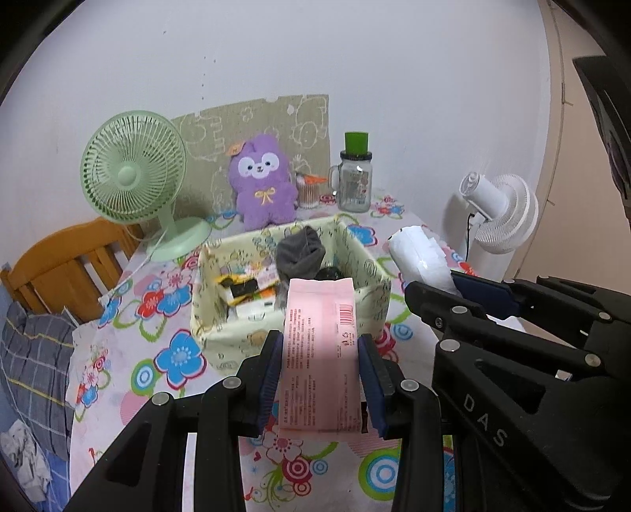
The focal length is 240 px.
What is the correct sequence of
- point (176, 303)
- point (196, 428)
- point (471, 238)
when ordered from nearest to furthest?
point (196, 428) → point (176, 303) → point (471, 238)

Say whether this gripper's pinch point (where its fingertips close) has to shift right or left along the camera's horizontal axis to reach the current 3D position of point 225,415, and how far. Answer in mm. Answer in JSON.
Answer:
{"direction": "left", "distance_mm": 27}

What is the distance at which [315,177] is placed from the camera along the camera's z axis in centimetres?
53.1

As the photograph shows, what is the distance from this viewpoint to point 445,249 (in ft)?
1.423

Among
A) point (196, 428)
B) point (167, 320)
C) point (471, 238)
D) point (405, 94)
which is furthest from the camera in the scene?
point (471, 238)

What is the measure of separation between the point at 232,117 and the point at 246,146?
0.303 ft

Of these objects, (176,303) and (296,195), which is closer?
(176,303)

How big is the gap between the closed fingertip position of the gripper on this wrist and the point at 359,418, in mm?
50

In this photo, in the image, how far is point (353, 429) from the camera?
0.307 feet

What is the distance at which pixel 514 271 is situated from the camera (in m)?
1.029

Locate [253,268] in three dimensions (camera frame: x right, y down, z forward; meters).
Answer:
(-0.083, -0.010, 0.304)

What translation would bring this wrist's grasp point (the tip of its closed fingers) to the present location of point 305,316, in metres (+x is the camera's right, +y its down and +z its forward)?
(-0.007, -0.013, -0.002)

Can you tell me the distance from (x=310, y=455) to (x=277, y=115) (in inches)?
25.41

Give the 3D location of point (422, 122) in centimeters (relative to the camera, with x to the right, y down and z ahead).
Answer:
(31.0, -45.6, 56.7)

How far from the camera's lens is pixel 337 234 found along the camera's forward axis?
0.336 meters

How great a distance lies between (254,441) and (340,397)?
16.6 cm

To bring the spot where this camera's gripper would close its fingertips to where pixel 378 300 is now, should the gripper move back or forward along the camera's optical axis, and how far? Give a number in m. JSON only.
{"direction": "forward", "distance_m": 0.102}

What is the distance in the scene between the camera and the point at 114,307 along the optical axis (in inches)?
13.73

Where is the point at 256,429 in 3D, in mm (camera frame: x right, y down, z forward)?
(-19, 47, 62)

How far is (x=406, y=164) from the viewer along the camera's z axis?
2.118 ft

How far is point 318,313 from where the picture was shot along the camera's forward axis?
130 mm

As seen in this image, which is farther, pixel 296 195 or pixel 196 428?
pixel 296 195

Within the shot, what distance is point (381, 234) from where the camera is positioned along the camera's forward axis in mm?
480

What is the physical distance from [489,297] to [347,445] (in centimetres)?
19.0

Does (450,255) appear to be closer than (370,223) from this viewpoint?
Yes

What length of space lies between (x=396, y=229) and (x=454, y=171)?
1.473ft

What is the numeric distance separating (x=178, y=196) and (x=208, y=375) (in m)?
0.500
